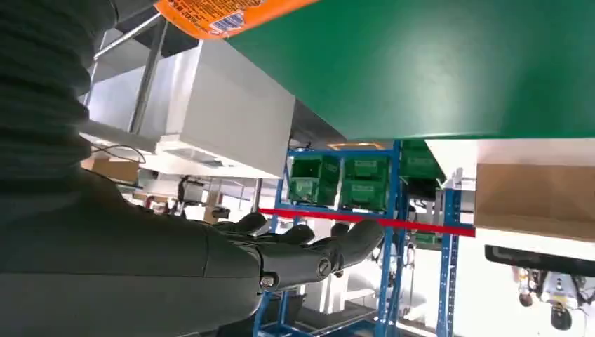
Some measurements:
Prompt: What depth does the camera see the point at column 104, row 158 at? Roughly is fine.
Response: 137 centimetres

